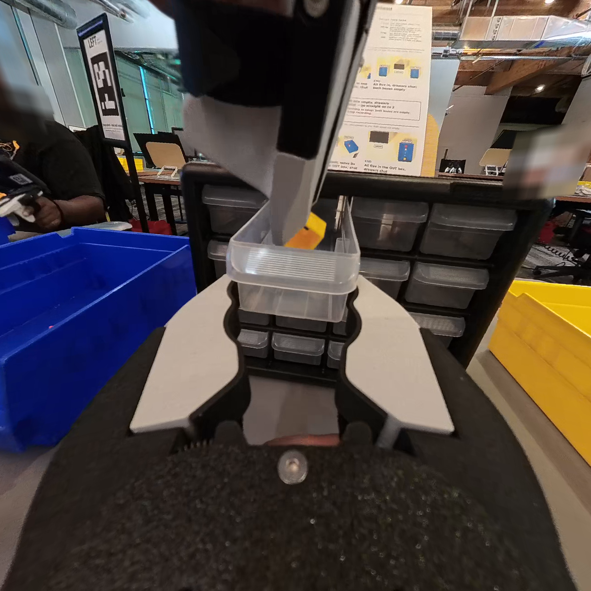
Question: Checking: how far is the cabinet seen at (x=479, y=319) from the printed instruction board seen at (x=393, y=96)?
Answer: 42cm

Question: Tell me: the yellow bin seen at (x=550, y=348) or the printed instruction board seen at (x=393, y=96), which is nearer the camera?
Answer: the yellow bin

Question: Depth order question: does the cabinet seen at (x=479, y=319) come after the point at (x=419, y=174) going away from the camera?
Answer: no

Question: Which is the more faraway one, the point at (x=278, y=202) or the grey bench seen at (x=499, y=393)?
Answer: the grey bench seen at (x=499, y=393)

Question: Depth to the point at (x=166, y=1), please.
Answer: 9cm

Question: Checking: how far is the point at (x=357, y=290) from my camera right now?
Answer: 11cm

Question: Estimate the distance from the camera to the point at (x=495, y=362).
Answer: 33cm

